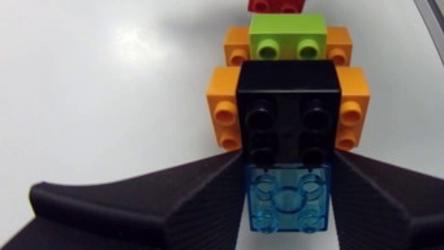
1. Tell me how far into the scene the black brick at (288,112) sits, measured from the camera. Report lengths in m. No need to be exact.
0.10 m
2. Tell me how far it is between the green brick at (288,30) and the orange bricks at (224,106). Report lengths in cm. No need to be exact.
4 cm
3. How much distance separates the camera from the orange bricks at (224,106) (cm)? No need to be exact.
11 cm
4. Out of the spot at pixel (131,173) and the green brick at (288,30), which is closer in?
the green brick at (288,30)
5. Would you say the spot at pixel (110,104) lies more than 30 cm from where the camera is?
no
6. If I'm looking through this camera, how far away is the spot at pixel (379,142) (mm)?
172 mm
